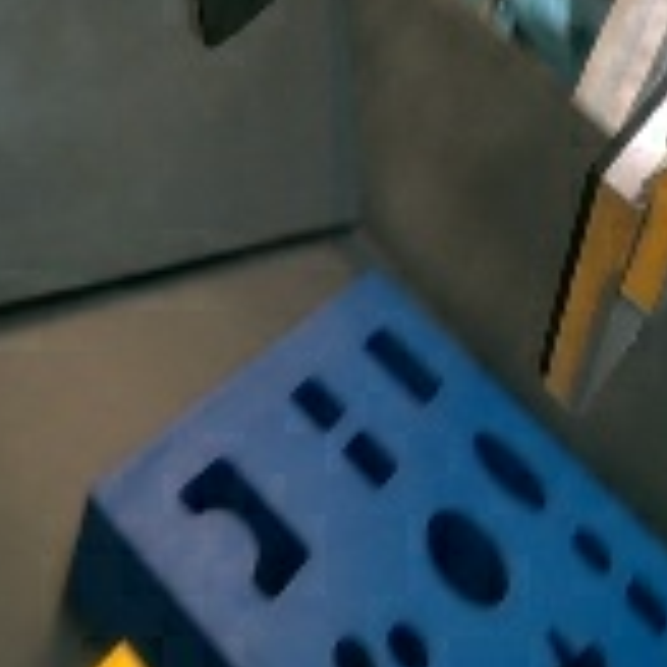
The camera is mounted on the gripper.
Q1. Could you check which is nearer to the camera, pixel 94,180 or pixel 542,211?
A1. pixel 94,180

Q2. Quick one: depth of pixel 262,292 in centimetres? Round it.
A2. 51 cm

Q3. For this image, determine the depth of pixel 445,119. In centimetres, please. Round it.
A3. 57 cm

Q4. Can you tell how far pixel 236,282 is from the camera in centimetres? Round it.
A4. 50 cm

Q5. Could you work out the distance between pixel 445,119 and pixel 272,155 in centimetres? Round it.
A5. 13 cm

